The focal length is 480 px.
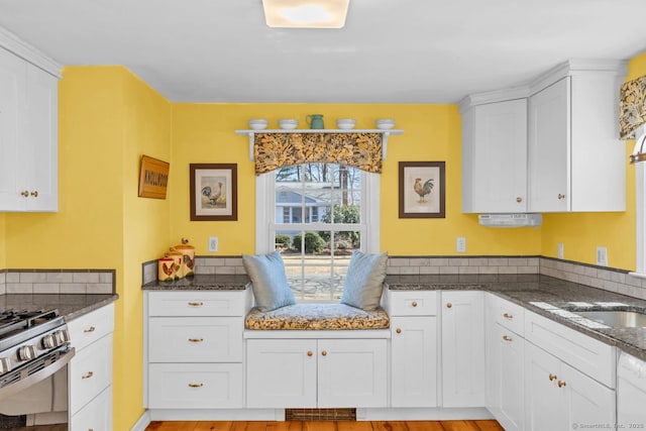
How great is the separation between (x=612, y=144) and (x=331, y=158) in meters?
1.87

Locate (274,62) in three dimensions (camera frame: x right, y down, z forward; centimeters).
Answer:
(-29, -89, 282)

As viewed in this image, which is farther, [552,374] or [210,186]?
[210,186]

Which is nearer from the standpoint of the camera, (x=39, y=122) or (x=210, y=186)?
(x=39, y=122)

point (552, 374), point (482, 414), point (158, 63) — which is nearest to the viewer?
point (552, 374)

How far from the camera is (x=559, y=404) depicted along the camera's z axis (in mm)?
2297

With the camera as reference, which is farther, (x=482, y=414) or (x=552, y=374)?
(x=482, y=414)

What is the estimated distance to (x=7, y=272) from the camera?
114 inches

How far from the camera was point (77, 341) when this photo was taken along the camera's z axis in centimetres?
241

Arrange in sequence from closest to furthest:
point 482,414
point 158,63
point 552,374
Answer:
point 552,374
point 158,63
point 482,414

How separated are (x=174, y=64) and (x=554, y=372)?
8.67 ft

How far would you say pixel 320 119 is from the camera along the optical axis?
370 centimetres

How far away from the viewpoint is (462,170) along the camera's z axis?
377 centimetres

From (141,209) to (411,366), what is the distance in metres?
2.09

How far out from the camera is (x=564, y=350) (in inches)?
89.0

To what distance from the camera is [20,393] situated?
193 centimetres

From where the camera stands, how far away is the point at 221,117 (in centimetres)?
383

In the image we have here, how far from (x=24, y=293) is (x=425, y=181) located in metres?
2.86

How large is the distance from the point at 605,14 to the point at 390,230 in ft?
6.86

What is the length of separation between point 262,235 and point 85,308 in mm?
1596

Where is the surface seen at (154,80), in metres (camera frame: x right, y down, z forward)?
(-1.10, -0.89, 3.17)

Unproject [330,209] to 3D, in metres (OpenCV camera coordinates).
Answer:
(0.06, -0.05, 3.96)

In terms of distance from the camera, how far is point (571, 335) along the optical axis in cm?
219
